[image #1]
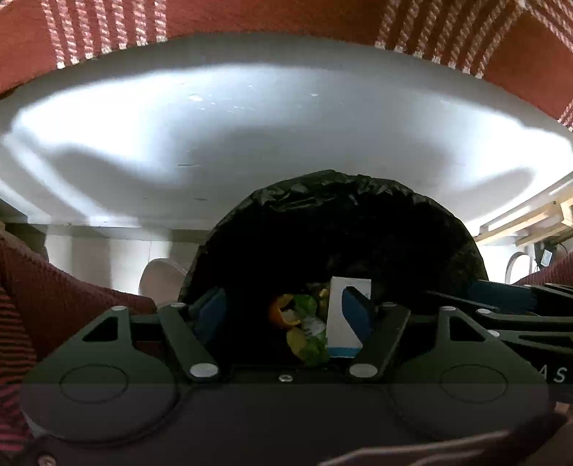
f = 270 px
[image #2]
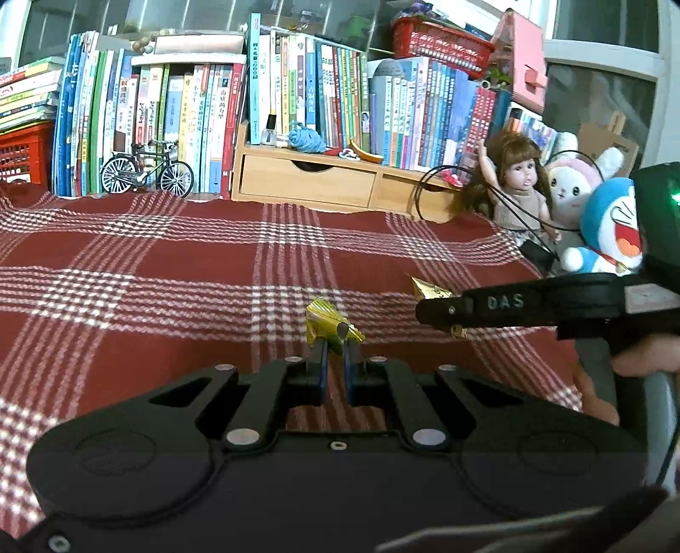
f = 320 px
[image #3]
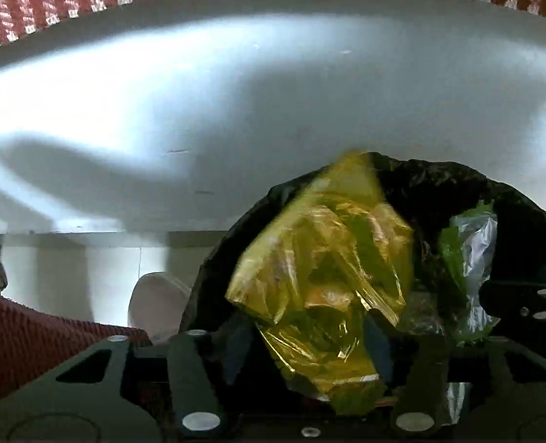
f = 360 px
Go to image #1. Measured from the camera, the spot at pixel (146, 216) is 19.3 inches away.
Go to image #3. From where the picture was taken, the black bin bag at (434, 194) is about 9.6 inches away.
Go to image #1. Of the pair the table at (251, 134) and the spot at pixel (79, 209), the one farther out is the spot at pixel (79, 209).
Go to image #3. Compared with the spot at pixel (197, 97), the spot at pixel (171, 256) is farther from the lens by 13.3 inches.
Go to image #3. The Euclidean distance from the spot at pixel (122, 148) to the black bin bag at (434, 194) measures 11.6 inches.
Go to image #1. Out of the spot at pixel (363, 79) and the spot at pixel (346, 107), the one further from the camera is the spot at pixel (346, 107).
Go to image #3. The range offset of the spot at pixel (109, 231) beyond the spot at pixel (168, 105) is 11.3 inches.
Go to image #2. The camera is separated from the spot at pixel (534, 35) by 19.2 inches.
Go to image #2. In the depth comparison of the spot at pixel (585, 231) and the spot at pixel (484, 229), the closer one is the spot at pixel (585, 231).
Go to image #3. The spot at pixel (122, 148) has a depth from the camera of 13.6 inches.
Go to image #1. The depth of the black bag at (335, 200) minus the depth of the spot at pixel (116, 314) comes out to 6.2 inches.
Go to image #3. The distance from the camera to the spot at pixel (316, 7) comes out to 7.6 inches.
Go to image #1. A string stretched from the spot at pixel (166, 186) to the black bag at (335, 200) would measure 10.9 inches.
